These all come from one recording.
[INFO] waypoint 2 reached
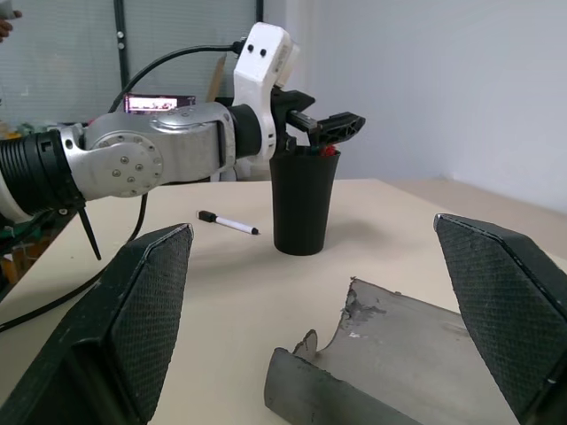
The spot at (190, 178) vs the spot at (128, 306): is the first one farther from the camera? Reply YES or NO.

YES

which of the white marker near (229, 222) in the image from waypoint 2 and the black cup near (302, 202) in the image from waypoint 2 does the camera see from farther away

white marker

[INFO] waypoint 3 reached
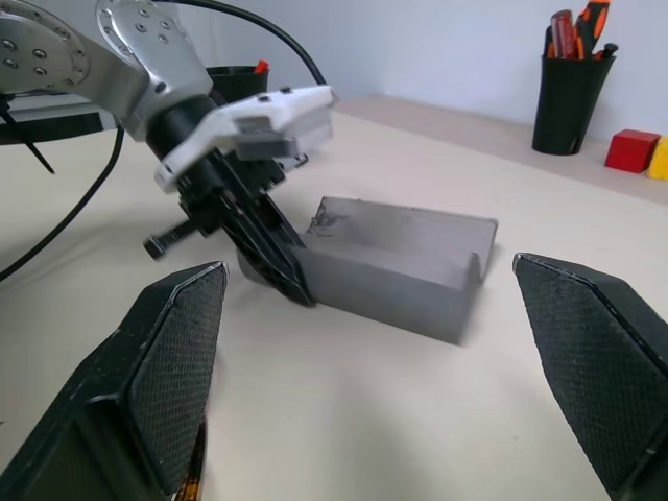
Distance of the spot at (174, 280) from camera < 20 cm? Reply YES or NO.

YES

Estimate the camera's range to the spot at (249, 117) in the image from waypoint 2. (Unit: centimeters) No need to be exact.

30

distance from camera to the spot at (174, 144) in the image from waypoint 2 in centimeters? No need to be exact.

26

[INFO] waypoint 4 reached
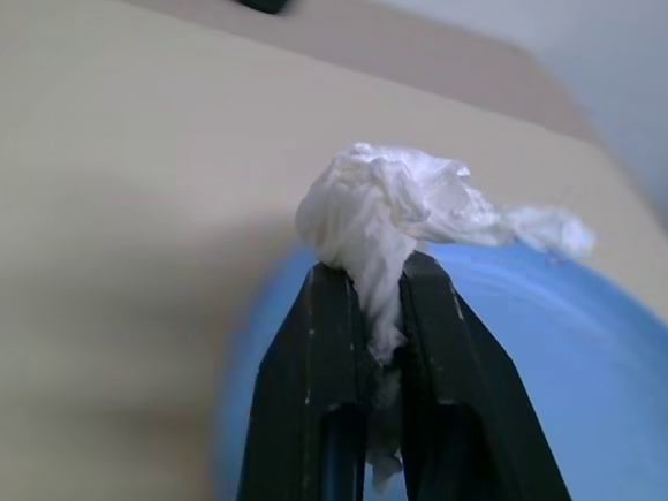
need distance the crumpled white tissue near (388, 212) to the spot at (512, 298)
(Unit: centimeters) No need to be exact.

17

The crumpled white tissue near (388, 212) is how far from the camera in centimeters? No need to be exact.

8

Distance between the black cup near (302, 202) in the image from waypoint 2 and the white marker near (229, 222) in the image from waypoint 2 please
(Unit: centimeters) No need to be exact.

14

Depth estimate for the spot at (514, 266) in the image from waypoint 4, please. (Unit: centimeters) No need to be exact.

23

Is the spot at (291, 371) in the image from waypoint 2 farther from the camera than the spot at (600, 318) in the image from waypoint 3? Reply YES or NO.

YES

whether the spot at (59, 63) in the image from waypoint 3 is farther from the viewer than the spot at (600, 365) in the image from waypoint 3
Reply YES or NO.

YES

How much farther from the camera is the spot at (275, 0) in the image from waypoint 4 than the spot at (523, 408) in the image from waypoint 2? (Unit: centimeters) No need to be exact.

35

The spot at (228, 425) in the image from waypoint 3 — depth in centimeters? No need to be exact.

20

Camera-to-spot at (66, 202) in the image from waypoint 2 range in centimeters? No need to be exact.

25

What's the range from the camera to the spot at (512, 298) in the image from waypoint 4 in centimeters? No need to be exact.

23

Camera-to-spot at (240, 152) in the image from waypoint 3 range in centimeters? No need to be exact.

22

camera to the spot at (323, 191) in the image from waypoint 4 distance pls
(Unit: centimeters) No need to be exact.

9

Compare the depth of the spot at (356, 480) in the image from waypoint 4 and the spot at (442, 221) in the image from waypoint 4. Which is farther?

spot at (442, 221) in the image from waypoint 4

